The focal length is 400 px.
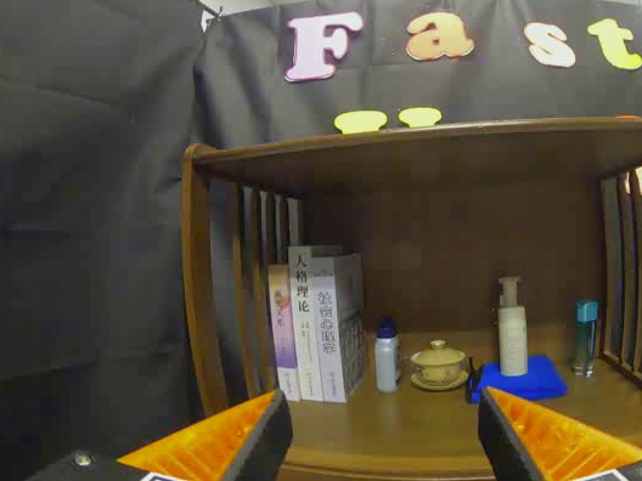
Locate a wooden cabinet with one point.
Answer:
[445,174]

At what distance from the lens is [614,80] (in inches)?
35.44

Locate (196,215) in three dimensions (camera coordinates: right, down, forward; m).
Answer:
(-0.135, -0.029, 0.415)

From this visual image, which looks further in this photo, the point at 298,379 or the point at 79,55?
the point at 79,55

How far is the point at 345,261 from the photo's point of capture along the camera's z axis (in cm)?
59.7

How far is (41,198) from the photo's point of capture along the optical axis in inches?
29.82

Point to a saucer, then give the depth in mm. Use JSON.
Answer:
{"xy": [432, 388], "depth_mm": 543}

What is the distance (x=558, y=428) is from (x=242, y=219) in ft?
1.51

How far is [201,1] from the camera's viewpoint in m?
1.31

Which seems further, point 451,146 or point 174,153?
point 174,153

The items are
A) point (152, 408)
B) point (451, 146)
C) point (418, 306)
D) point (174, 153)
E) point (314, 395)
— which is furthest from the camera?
point (174, 153)

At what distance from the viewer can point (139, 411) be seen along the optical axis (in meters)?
0.88

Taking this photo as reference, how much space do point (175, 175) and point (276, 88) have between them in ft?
1.45

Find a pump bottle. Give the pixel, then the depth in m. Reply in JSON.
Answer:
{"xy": [512, 330], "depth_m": 0.540}

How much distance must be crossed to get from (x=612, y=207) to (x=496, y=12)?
952 mm

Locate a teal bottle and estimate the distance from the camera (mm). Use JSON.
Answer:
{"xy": [586, 334], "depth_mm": 495}

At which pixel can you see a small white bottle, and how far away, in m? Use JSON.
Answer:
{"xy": [387, 355], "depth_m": 0.563}

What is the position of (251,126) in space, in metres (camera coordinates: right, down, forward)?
(-0.226, -0.400, 1.184)

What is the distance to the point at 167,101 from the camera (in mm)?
1120

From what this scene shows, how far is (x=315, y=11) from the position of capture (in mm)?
1177

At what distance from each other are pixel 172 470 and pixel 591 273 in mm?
704

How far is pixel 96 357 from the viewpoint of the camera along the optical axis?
2.725 feet
